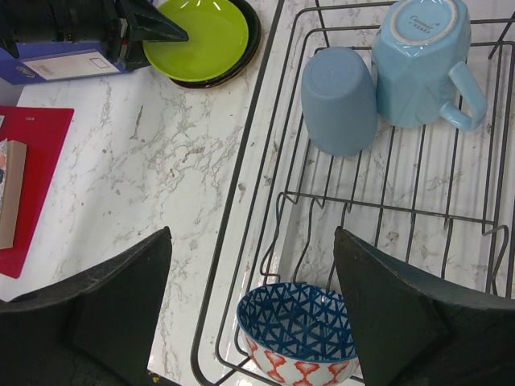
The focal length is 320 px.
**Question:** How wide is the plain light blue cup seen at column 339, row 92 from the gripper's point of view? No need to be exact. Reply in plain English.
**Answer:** The span of the plain light blue cup seen at column 339, row 92 from edge to edge is 7 cm.

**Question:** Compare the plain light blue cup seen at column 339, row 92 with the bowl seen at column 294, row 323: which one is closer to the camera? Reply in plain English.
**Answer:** Weighing the plain light blue cup seen at column 339, row 92 against the bowl seen at column 294, row 323 for camera distance, the nearer is the plain light blue cup.

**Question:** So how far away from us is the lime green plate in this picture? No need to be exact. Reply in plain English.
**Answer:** The camera depth at the lime green plate is 47 cm.

